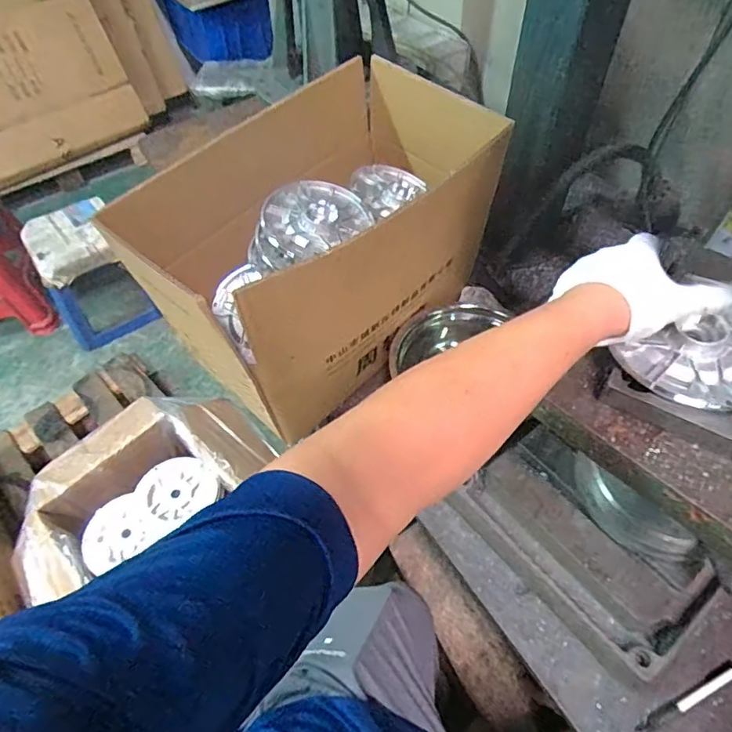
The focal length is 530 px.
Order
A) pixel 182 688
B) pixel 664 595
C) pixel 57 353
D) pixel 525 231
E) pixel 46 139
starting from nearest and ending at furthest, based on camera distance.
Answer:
pixel 182 688 < pixel 664 595 < pixel 525 231 < pixel 57 353 < pixel 46 139

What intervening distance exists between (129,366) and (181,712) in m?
1.424

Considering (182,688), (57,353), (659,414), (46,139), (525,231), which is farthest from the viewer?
(46,139)

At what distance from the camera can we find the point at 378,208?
69.2cm

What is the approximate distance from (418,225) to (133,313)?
152.9 cm

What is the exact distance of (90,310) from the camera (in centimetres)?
176.8

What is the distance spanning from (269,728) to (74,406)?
1.227m

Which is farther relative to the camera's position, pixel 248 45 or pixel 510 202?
pixel 248 45

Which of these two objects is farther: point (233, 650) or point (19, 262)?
point (19, 262)

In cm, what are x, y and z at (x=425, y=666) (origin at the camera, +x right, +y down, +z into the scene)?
(7.4, 37.6, 65.8)

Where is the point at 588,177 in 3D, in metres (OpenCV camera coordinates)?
(0.434, -0.368, 1.028)

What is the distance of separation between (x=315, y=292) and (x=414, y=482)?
330mm

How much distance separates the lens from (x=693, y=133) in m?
1.090

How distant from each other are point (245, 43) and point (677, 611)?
7.664 ft

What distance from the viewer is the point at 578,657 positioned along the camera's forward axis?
604mm

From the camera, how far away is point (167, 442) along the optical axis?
93.2 cm

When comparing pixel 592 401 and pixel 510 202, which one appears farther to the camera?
pixel 510 202

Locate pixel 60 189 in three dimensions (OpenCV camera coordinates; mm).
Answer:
(-1255, -726, 2162)

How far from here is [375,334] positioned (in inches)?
29.87

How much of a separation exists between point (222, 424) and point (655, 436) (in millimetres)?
710

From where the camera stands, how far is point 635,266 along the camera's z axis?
1.429 feet

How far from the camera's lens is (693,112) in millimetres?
1072

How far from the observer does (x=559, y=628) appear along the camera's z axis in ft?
2.035
